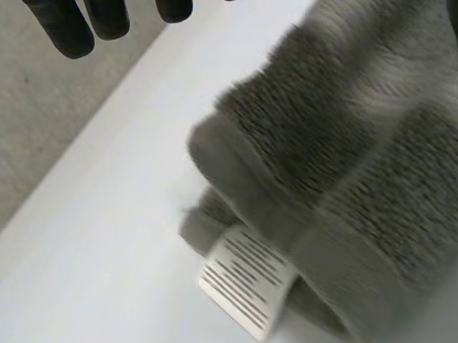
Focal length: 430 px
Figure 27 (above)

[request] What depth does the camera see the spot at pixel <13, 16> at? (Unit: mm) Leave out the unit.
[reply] 550
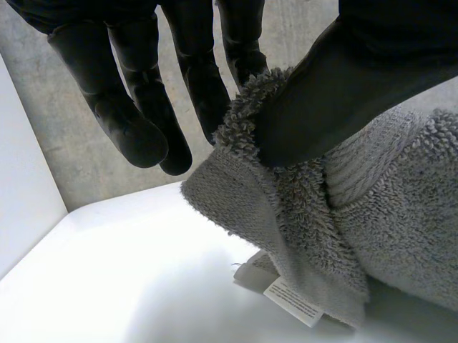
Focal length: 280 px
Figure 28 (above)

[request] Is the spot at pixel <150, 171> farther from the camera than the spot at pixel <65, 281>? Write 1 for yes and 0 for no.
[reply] 1
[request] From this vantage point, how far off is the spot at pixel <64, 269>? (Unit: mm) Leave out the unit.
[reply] 373
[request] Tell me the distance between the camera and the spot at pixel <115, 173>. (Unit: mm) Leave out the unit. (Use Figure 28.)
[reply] 627
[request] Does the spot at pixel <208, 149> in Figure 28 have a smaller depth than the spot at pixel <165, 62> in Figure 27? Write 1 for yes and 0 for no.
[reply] 0
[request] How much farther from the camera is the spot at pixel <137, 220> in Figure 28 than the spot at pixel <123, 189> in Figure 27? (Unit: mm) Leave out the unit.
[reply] 87
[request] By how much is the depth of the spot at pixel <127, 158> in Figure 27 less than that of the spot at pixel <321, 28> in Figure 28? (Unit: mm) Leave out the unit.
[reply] 173
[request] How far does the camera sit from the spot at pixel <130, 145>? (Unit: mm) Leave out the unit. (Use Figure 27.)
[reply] 446
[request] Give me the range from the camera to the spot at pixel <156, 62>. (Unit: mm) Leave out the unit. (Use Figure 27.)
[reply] 563
